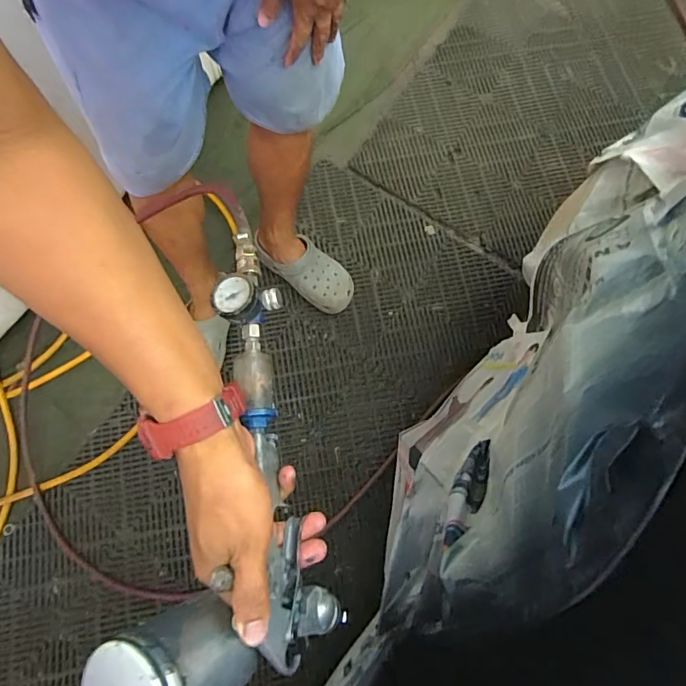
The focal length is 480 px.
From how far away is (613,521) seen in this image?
0.32 m

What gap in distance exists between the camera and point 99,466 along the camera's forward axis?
3.457 ft

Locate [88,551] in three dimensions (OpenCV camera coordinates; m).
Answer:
(-0.528, 0.429, 1.016)

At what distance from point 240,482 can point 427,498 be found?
46.2 centimetres

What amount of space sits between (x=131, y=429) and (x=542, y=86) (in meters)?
1.41

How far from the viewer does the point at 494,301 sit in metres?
1.17

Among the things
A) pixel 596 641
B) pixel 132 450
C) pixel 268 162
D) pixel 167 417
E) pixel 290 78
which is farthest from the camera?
pixel 132 450

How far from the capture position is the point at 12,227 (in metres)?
0.27

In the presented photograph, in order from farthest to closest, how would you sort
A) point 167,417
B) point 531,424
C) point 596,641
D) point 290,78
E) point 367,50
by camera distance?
point 367,50 > point 290,78 > point 596,641 > point 531,424 > point 167,417

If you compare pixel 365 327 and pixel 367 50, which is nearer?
pixel 365 327

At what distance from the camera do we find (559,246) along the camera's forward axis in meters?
0.67

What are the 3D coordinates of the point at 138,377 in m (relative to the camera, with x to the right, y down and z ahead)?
(-0.137, 0.022, 0.322)

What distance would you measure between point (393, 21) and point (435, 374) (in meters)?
1.08

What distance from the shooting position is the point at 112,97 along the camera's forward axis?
1.845ft

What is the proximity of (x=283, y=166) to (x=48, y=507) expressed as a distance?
2.832 feet

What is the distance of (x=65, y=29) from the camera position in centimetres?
48.1

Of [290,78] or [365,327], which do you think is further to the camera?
[365,327]

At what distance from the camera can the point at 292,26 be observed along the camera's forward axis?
0.58 meters

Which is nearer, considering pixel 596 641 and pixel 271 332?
pixel 596 641

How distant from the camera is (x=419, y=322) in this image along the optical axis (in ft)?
3.84

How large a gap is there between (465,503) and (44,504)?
915mm

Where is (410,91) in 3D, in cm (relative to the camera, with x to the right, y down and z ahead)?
(19.4, -72.7, 134.6)

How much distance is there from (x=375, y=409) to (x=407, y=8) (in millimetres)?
1217
